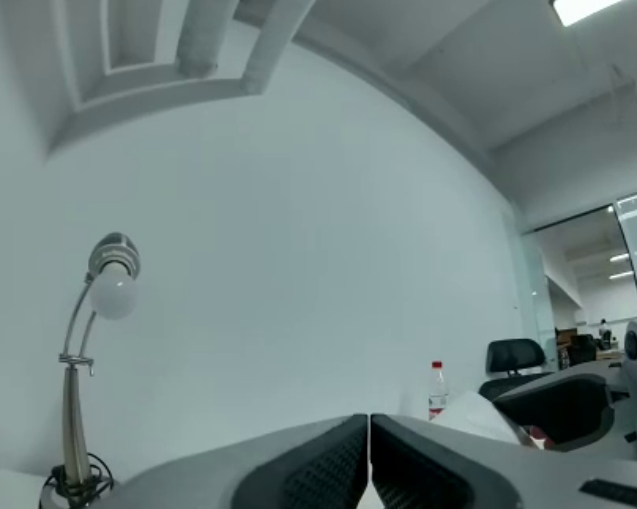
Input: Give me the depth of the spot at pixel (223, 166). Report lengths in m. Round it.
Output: The spot at pixel (223, 166) sits about 0.65 metres away.
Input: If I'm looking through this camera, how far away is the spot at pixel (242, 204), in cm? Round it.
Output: Roughly 63 centimetres.
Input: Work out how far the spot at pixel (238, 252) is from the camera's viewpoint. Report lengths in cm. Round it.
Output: Estimated at 58 centimetres.
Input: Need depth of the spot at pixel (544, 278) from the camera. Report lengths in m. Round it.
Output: 1.67 metres or so.
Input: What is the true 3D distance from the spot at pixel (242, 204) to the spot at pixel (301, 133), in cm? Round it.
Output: Straight line: 37 centimetres.
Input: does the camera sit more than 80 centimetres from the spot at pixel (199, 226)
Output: No
